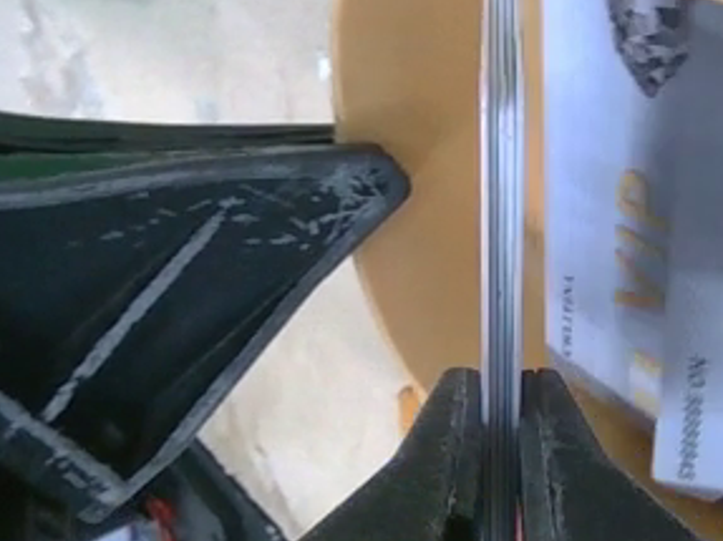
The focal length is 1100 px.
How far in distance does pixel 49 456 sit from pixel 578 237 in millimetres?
101

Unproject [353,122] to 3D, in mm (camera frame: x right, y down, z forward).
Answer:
(-1, -28, 212)

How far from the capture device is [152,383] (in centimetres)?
21.4

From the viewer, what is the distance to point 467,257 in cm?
23.1

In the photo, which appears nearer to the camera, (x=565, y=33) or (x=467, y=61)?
(x=565, y=33)

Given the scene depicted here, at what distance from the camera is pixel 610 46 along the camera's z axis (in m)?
0.171

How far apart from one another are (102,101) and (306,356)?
0.149 meters

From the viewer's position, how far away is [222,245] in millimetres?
209

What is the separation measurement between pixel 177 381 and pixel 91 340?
0.061ft

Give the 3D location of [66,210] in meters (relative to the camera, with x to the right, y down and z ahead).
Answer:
(-0.050, -0.010, 0.197)

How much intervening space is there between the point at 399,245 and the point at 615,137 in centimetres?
6.2

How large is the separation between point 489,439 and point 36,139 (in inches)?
4.92

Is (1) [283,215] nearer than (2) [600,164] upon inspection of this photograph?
No

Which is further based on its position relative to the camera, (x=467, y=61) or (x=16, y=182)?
(x=467, y=61)

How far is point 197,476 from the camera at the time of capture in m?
0.502

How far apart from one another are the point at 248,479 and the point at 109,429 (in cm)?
26.8

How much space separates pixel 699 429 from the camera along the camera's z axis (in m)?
0.181

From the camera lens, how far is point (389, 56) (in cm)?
20.7

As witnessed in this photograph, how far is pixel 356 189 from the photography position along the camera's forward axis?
21.2 centimetres

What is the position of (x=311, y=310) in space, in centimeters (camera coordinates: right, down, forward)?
(-1.5, 1.3, 35.9)

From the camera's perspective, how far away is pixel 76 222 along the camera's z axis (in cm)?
19.9
